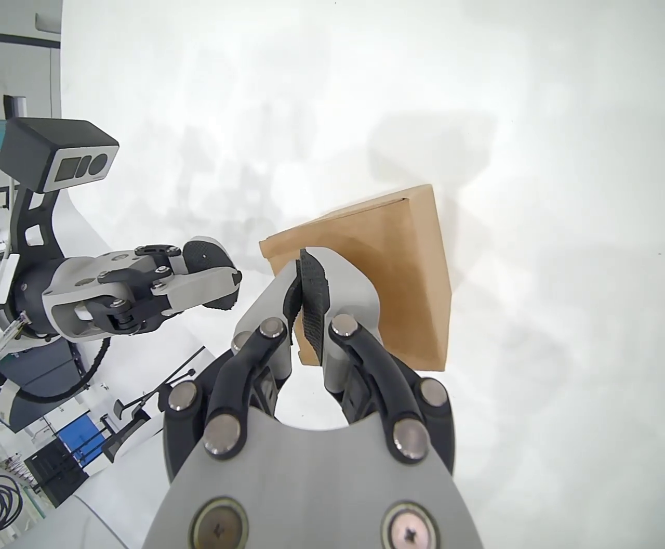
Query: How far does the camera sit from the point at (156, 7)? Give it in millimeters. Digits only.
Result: 215
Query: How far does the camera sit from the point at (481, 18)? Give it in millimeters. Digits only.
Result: 119
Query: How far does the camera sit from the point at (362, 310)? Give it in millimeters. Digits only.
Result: 87
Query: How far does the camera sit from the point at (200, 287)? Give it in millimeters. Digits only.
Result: 174
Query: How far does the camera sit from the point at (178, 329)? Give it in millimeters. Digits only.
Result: 1863
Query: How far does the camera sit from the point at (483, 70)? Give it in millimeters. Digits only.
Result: 127
